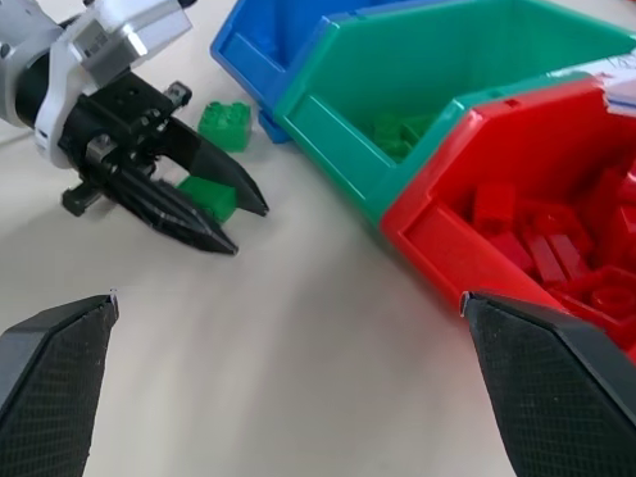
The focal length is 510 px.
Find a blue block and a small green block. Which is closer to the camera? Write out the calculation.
Blue block: at (281, 14), depth ≈ 39.7 cm
Small green block: at (216, 199), depth ≈ 28.7 cm
Depths: 28.7 < 39.7
Answer: small green block
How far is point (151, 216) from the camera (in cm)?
26.5
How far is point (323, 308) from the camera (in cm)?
25.0
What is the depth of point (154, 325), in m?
0.249
